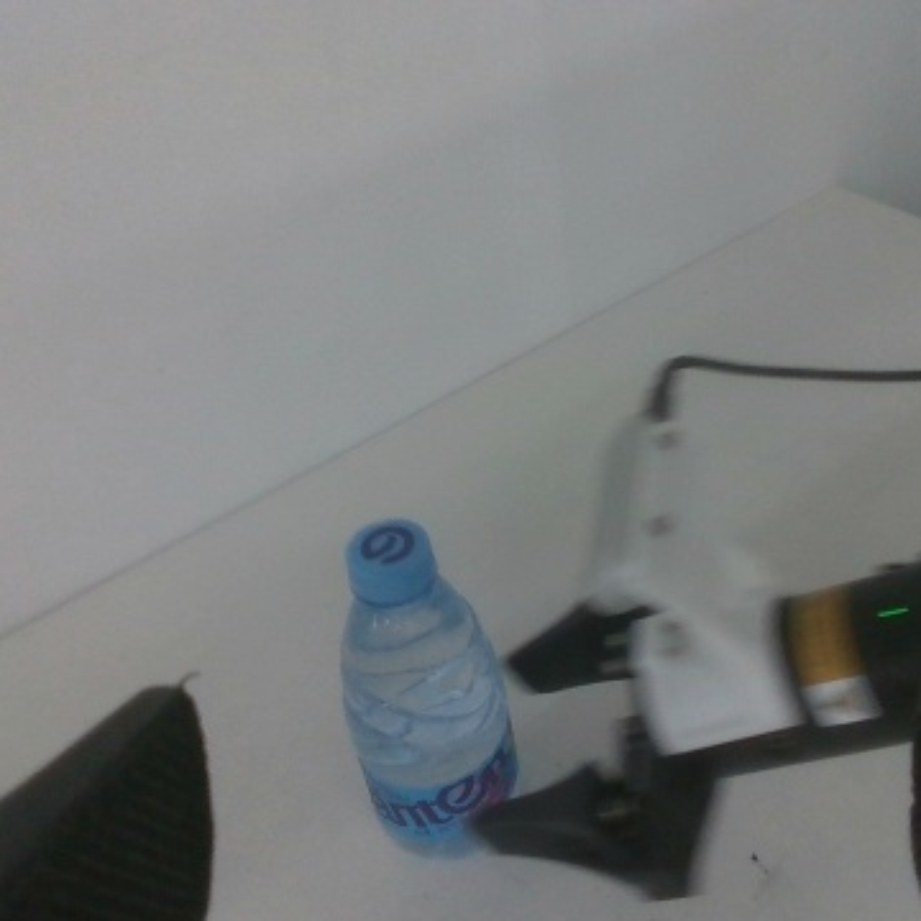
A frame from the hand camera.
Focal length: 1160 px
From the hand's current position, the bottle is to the left.
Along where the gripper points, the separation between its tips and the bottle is 10.9 inches.
